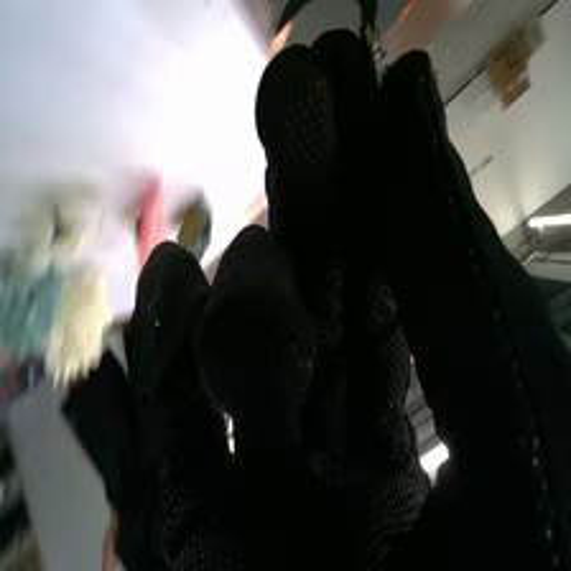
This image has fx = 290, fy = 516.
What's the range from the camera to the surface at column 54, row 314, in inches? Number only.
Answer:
8.1
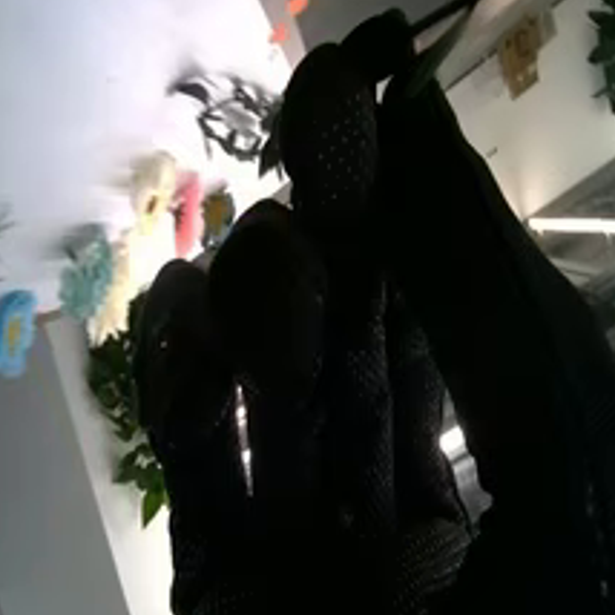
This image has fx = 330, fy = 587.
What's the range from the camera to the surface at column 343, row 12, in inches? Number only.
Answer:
9.3
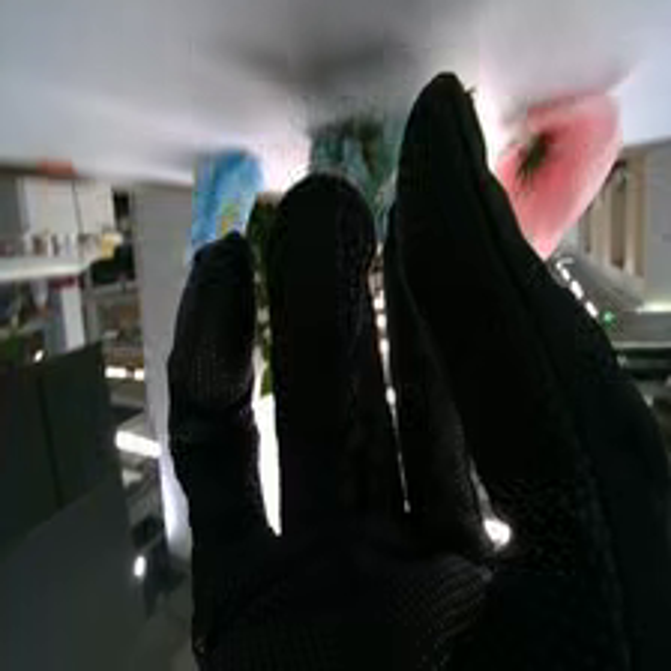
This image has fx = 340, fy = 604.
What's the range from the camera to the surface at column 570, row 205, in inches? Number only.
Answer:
5.6
